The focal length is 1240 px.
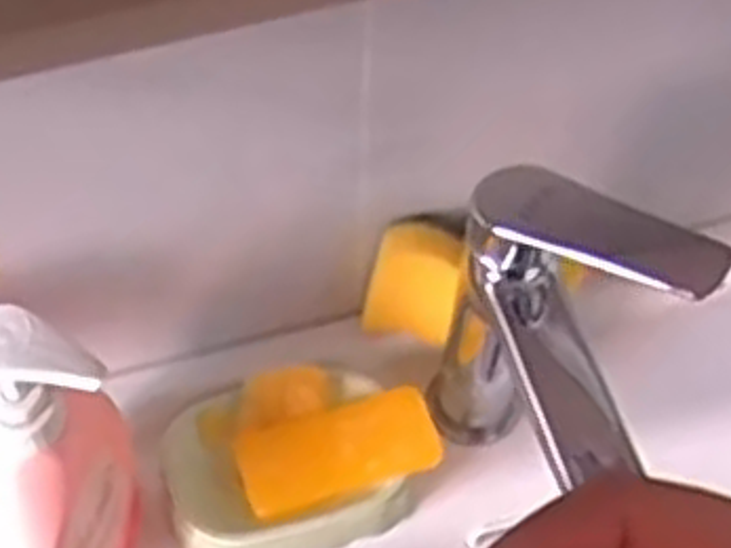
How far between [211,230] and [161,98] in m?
0.09

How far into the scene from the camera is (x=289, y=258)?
0.66m

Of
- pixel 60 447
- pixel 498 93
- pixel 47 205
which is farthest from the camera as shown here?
pixel 498 93

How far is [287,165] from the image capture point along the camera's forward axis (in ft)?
2.02

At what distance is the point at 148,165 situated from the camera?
587 millimetres

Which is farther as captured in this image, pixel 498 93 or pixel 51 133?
pixel 498 93

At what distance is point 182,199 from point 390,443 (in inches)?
6.73

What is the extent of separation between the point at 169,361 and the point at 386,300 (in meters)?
0.12

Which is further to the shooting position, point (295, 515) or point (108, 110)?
point (295, 515)

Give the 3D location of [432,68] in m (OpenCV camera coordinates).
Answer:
(0.033, -0.103, 0.635)

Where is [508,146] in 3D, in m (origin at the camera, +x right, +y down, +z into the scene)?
(0.076, -0.068, 0.679)

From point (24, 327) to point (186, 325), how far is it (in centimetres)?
19.2

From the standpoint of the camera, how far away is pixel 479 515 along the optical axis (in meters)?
0.71

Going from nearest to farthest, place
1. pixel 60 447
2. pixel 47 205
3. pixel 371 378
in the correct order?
pixel 60 447 → pixel 47 205 → pixel 371 378

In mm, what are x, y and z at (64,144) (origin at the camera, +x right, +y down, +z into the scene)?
(-139, -60, 566)

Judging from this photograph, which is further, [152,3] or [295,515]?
[295,515]

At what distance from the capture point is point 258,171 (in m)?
0.61

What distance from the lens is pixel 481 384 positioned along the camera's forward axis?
2.251 feet

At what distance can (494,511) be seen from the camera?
27.76 inches

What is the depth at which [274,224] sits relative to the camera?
0.65 meters

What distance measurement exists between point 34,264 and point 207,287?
3.83 inches

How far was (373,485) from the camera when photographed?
2.133 feet

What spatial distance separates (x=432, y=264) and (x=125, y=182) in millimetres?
166
